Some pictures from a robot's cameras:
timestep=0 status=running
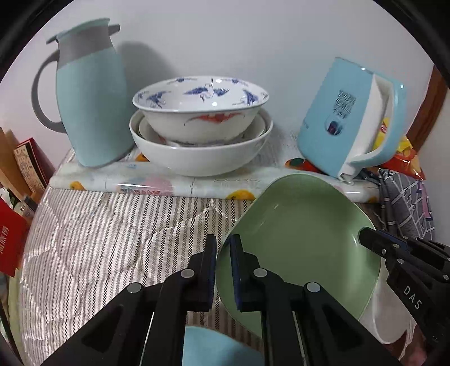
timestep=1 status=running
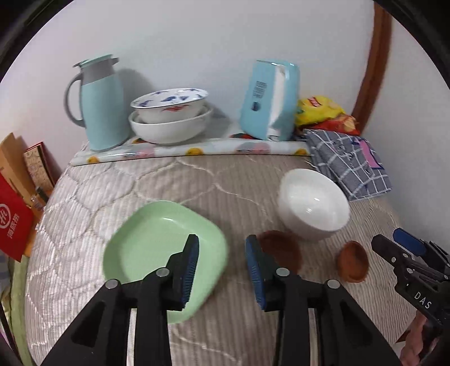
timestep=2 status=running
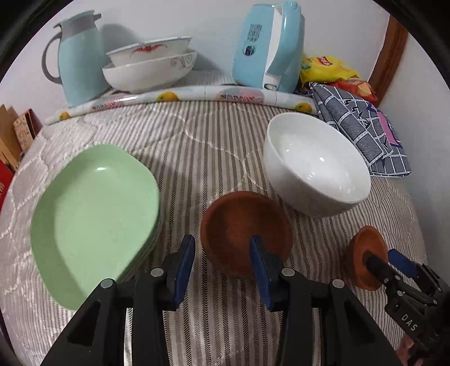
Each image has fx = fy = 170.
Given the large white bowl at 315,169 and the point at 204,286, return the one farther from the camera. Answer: large white bowl at 315,169
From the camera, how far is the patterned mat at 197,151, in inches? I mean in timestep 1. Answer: 13.6
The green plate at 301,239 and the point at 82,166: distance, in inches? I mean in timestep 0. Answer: 13.4
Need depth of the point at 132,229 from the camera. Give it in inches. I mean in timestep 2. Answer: 5.2
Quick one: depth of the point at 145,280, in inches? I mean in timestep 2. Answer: 2.7
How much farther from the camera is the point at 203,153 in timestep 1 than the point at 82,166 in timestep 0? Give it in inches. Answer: 4.9
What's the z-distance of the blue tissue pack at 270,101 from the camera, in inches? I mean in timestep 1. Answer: 13.0
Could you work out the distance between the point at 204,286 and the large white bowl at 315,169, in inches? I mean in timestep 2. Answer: 7.0
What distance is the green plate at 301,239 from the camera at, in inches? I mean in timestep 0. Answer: 5.6
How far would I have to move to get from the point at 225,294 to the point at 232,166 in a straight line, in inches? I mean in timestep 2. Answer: 5.2
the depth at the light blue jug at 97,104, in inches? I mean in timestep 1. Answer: 10.7
